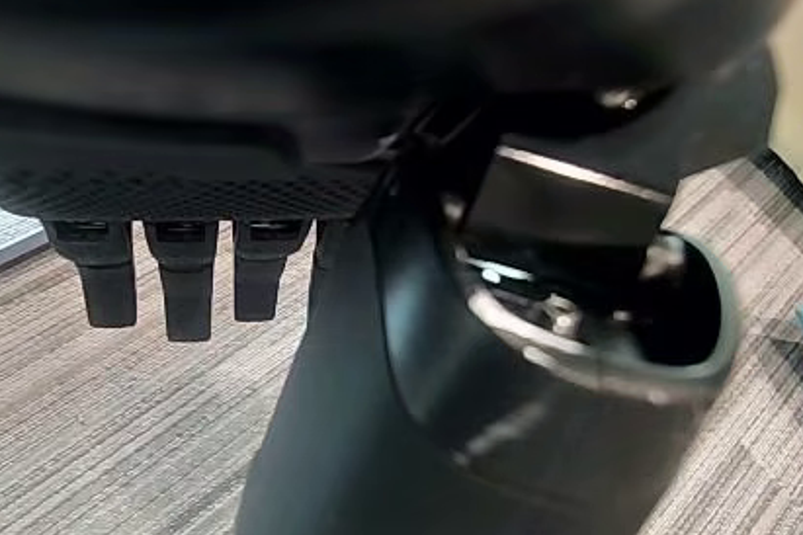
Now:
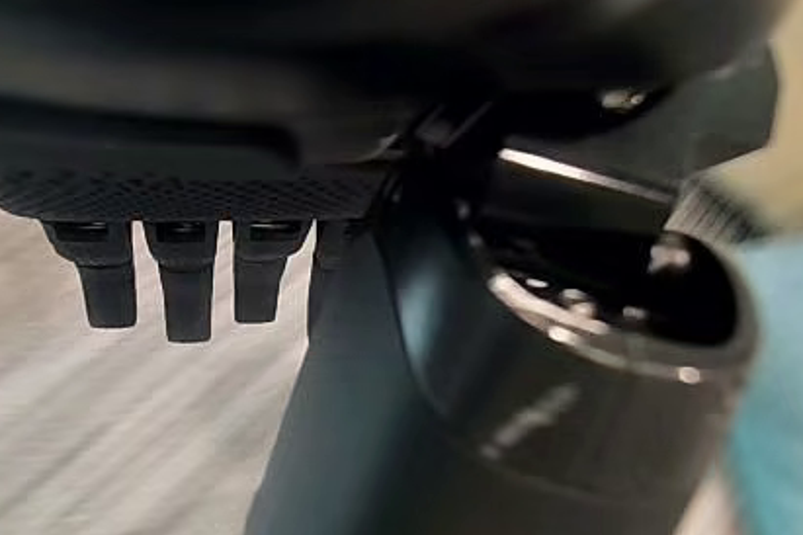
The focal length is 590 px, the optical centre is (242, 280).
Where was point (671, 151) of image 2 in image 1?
on the gripper
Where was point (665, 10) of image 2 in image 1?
on the gripper
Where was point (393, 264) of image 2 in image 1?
on the gripper
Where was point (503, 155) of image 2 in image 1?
on the gripper
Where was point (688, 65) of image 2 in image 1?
on the gripper
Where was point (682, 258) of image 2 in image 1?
on the gripper
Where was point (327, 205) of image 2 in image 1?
on the gripper
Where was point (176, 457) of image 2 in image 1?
hidden
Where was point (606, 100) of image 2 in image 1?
on the gripper
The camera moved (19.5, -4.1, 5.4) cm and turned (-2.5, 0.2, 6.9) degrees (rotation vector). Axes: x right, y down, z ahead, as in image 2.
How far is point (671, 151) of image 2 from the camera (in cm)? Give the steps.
Same point in image 1: it moves with the camera, so can't triangulate
Estimated depth ≈ 6.2 cm
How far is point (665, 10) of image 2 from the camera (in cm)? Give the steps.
Same point in image 1: it moves with the camera, so can't triangulate
Estimated depth ≈ 5.3 cm
